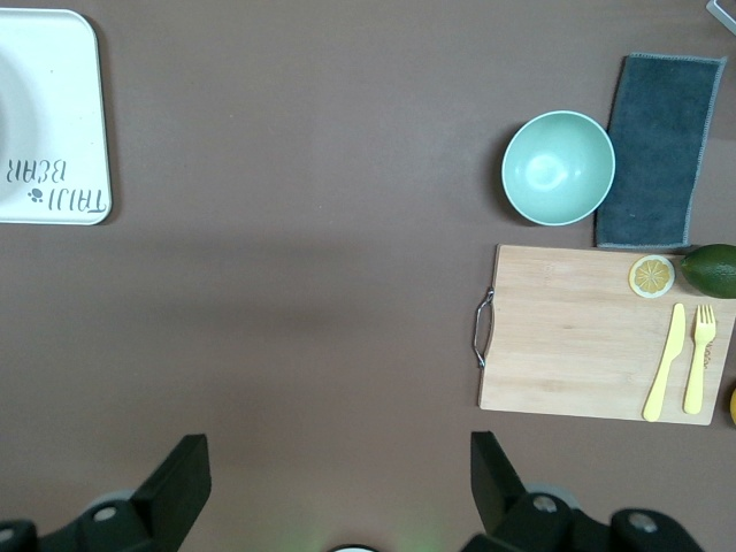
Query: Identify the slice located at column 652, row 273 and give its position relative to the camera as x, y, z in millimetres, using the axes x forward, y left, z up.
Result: (583, -372, 6)
